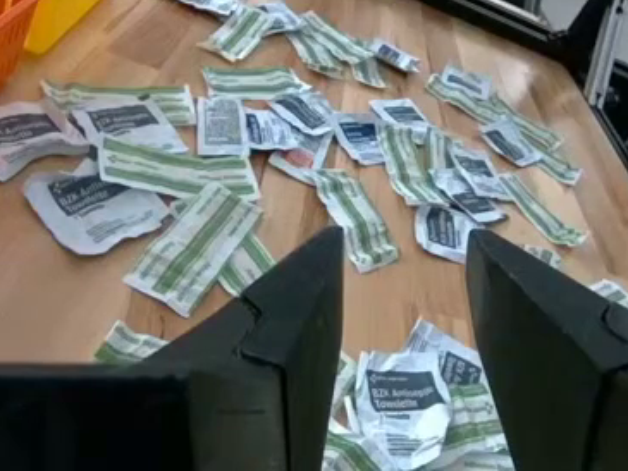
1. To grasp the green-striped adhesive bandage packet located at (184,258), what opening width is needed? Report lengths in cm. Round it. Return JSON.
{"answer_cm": 3}
